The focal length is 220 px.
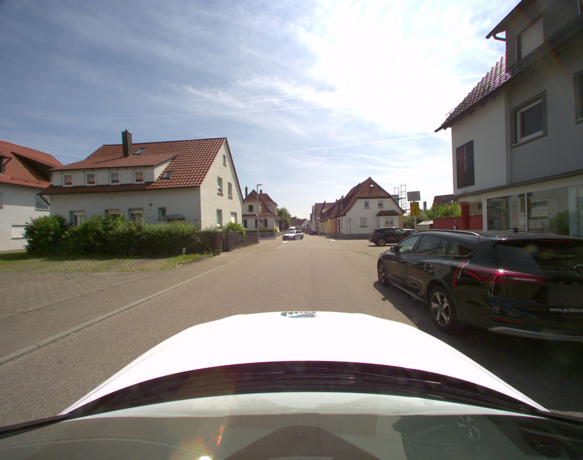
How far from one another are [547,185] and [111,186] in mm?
22776

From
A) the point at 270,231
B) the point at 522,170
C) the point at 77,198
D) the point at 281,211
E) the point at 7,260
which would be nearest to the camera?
the point at 522,170

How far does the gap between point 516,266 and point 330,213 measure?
182 ft

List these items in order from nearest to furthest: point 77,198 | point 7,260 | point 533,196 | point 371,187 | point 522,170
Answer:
point 522,170
point 533,196
point 7,260
point 77,198
point 371,187

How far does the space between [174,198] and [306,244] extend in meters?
12.7

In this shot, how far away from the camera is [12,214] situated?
65.5 ft

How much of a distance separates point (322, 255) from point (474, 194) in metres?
7.78

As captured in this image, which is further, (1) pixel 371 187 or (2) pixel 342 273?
(1) pixel 371 187

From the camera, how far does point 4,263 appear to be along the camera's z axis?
35.2ft

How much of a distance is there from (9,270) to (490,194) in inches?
791

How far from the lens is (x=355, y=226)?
33465 mm

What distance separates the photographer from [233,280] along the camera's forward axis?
6688mm

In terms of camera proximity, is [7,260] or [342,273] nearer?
[342,273]

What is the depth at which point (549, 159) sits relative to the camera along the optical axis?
281 inches

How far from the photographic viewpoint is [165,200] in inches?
591

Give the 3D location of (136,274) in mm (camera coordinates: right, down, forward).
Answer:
(-5567, 1581, 7628)

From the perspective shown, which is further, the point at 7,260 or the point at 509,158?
the point at 7,260

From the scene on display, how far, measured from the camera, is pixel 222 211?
731 inches

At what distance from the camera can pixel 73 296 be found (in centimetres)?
512

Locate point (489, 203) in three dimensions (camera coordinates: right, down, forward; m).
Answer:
(8.35, -1.08, 9.37)

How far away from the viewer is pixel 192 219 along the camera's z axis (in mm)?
14909

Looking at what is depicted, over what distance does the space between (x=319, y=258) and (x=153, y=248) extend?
953cm

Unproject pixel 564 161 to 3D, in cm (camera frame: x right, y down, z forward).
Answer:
(827, -203, 670)
